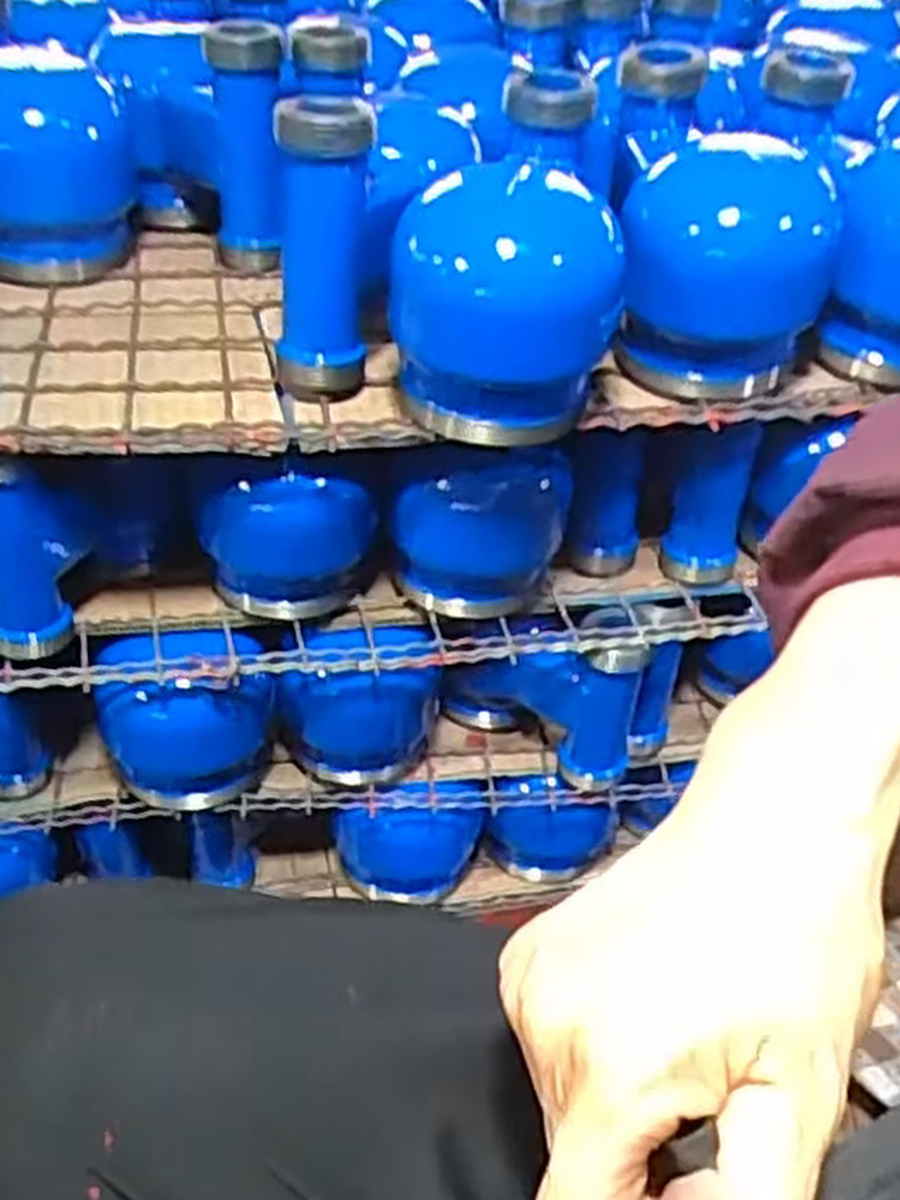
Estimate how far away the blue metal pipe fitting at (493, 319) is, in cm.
45.8
